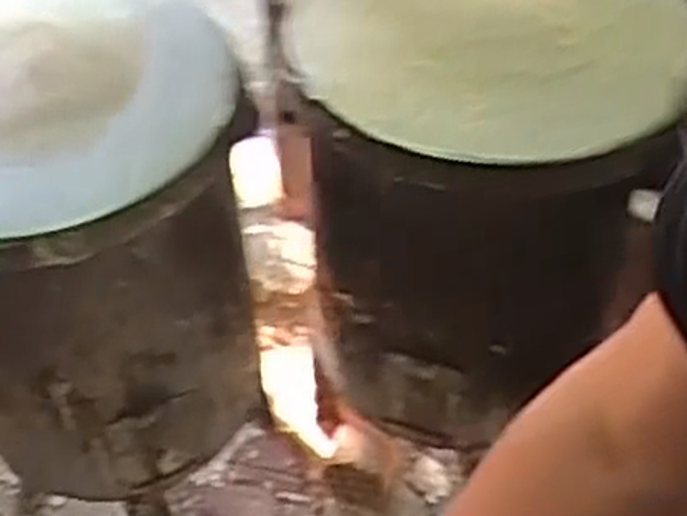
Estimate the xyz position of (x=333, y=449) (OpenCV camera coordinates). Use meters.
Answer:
(-0.017, 0.304, 1.756)

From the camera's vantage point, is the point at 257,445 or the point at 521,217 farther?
the point at 257,445

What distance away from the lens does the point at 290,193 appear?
2.083 metres

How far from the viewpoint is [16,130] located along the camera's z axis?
1050mm

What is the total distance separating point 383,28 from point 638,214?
512 mm

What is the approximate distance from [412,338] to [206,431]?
0.942 feet

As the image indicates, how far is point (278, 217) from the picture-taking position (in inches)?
81.88

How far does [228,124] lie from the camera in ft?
3.465

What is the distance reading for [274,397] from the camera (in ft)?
5.992

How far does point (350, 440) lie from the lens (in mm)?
1673

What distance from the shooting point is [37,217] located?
0.955 metres

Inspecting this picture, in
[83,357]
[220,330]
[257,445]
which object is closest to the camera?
[83,357]

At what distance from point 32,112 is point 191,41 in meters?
0.186

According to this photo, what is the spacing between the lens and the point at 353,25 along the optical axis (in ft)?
3.413

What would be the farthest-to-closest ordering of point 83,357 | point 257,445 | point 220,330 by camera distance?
point 257,445
point 220,330
point 83,357

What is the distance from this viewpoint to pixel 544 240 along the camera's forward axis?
3.682 ft

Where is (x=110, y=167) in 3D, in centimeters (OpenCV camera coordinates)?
(-21.3, -8.3, 98.4)

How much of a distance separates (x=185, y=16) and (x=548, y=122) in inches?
17.60

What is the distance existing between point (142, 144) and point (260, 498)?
2.843 ft

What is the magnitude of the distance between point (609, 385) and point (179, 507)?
129.6 cm

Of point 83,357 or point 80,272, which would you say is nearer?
point 80,272

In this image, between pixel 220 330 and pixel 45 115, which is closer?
pixel 45 115

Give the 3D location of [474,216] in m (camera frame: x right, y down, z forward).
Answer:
(0.125, -0.041, 1.058)
